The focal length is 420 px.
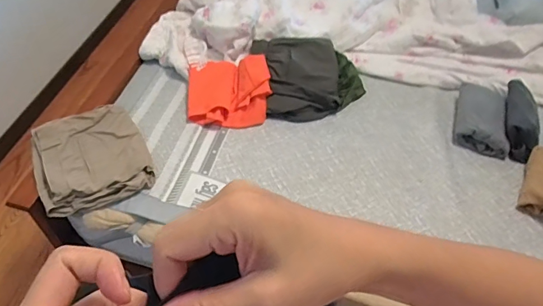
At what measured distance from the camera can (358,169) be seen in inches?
45.71

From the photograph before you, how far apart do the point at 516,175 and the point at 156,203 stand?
0.98 meters

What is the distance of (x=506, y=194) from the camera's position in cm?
116.2

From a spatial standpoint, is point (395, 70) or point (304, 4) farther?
point (304, 4)

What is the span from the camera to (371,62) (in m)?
1.42

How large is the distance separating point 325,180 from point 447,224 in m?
0.32

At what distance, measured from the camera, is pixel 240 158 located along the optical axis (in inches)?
44.80

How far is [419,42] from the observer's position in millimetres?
1447

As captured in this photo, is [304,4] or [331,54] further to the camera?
[304,4]

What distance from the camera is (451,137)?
1270mm

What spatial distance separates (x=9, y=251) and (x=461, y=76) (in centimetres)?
171.7

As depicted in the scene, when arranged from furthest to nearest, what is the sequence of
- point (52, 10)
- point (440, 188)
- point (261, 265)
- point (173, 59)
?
point (52, 10) → point (173, 59) → point (440, 188) → point (261, 265)

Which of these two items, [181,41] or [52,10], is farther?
[52,10]

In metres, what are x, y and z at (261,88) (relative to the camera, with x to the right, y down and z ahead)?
(-0.028, -0.185, 1.209)

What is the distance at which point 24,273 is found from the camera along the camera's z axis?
1512mm

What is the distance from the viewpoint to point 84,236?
3.739 feet

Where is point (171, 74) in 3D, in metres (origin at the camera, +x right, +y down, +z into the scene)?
(-0.312, -0.243, 1.299)

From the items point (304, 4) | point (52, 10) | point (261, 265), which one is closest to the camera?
point (261, 265)

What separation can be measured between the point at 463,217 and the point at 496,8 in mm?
1166

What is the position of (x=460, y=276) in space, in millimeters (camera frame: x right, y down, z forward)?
(115, 75, 260)

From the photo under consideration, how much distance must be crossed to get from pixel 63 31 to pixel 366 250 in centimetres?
228.0

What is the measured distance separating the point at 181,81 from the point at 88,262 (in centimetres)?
112.0

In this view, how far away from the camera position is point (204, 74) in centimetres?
125.1
